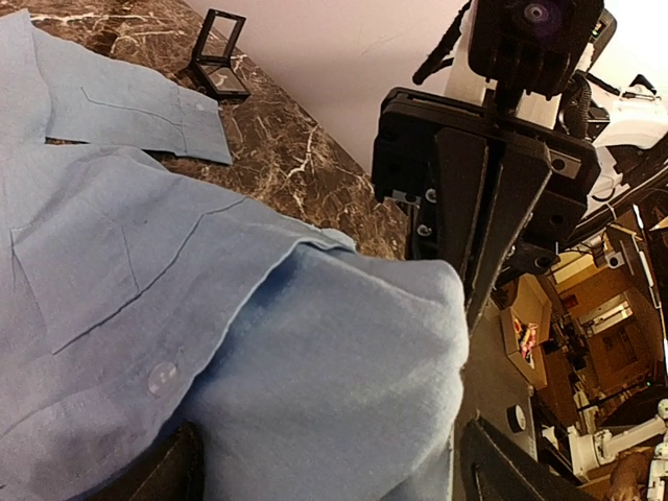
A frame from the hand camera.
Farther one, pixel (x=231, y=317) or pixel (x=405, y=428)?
pixel (x=231, y=317)
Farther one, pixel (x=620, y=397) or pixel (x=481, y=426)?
pixel (x=620, y=397)
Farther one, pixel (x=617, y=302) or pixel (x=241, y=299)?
pixel (x=617, y=302)
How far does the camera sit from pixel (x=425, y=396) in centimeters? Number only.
7.8
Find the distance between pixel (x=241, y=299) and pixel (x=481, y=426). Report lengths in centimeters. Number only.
7.6
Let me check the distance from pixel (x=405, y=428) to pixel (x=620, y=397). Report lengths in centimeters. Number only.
379.7
